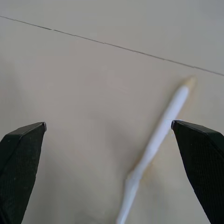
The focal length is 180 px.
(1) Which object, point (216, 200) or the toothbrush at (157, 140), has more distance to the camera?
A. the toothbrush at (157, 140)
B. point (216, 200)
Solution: A. the toothbrush at (157, 140)
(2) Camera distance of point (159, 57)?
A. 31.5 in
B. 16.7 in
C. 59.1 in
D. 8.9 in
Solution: D. 8.9 in
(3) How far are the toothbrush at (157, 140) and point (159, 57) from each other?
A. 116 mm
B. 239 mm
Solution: A. 116 mm
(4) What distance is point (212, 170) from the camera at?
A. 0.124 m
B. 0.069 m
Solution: B. 0.069 m
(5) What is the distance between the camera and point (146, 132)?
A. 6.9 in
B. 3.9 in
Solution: A. 6.9 in
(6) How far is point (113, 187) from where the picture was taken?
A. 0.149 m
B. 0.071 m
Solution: A. 0.149 m
